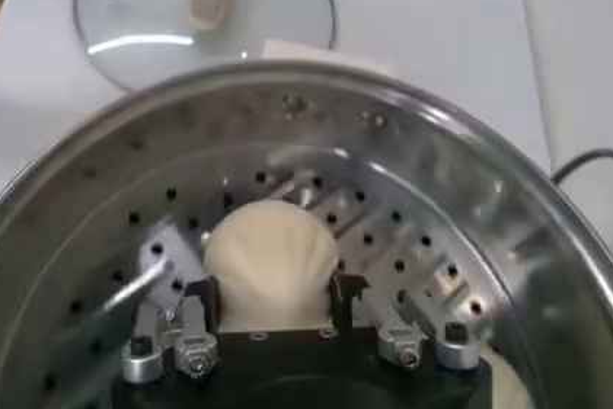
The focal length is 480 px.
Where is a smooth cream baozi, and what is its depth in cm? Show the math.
Pixel: (270, 264)
Edges: (206, 267), (338, 261)
Span in the image = sqrt((338 - 206)**2 + (267 - 261)**2) = 132 px
True span ~ 6.7 cm
Depth = focal length * true span / span in the image = 480 * 6.7 / 132 = 24.4 cm
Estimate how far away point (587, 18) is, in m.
0.471
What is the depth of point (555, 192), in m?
0.221
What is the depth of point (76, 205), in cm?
24.0
